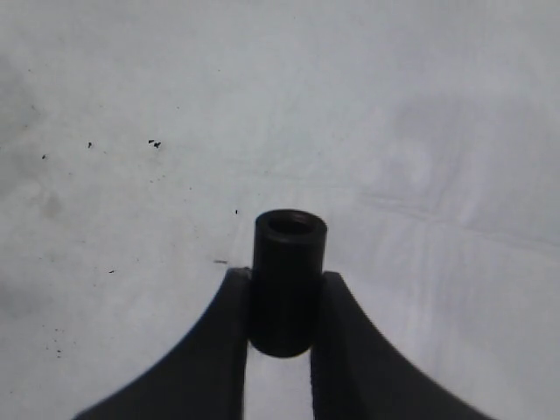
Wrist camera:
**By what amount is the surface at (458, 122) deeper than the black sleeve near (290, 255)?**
Around 7.4 inches

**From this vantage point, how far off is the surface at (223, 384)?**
Around 2.7 inches

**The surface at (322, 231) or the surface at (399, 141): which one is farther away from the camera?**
The surface at (399, 141)

